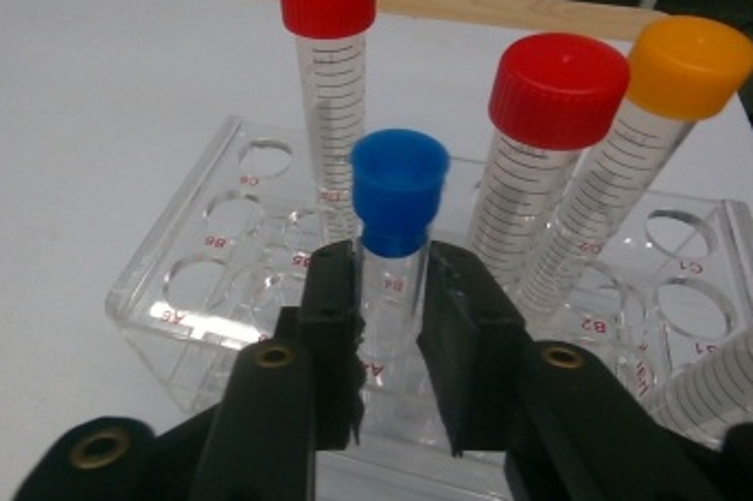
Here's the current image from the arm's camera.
Cutting a strip off one side of this photo to lose the orange cap at <692, 55> but keep the blue cap at <399, 160>, which side should I cut, left or right?
[1] right
[2] left
=> [1] right
Suppose the blue cap at <399, 160> and the orange cap at <692, 55> trade spots. Would the blue cap at <399, 160> then be the one farther left in the image?
[1] yes
[2] no
=> [2] no
Sorting by position in the frame with the lowest in the image listed first, which of the orange cap at <692, 55> or the blue cap at <399, 160> comes first?
[1] the orange cap
[2] the blue cap
=> [2] the blue cap
